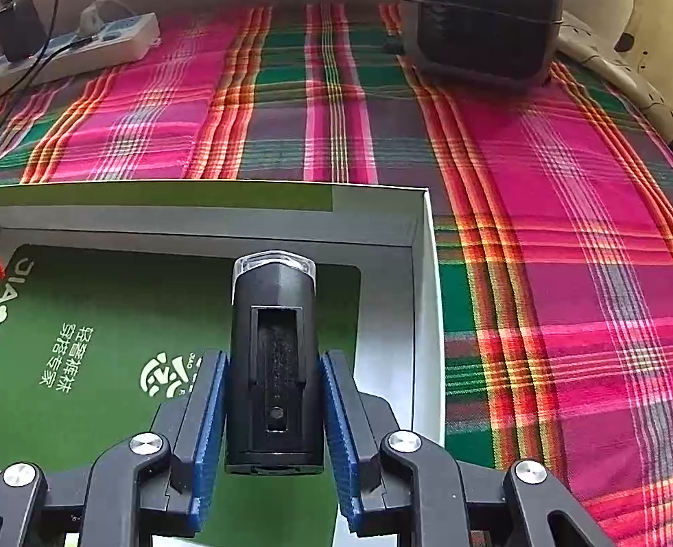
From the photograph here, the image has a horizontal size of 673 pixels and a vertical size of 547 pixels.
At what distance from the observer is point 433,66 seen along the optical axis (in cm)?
27.7

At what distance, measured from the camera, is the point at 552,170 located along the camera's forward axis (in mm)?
229

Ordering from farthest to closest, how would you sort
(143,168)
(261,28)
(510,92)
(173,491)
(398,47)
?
(261,28) → (398,47) → (510,92) → (143,168) → (173,491)

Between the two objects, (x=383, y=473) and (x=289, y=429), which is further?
(x=289, y=429)

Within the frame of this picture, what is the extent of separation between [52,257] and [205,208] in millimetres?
93

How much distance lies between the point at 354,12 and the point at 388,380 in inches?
15.03

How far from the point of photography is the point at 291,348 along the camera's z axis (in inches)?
4.40

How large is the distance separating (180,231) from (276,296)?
0.088 metres

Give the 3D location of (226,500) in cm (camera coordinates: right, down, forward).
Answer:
(-3.4, 7.7, 12.4)

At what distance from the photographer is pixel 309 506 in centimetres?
12.5

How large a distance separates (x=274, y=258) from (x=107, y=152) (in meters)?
0.183

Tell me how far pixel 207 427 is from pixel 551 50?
0.312 meters

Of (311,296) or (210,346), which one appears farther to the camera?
(210,346)

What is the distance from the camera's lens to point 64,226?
18.8cm

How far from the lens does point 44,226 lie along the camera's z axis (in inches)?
7.45

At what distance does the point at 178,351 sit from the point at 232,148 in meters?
0.132

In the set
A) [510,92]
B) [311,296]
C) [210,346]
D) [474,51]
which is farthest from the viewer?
[510,92]

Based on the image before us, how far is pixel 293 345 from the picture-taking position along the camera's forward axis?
0.112 meters

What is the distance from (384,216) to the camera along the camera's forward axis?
0.172 meters

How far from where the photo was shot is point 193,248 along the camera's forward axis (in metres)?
0.188

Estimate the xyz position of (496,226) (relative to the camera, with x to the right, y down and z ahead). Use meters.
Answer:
(0.080, -0.022, 0.200)

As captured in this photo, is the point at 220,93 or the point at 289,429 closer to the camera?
the point at 289,429

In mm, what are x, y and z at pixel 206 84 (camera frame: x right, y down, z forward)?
(-95, -144, 287)
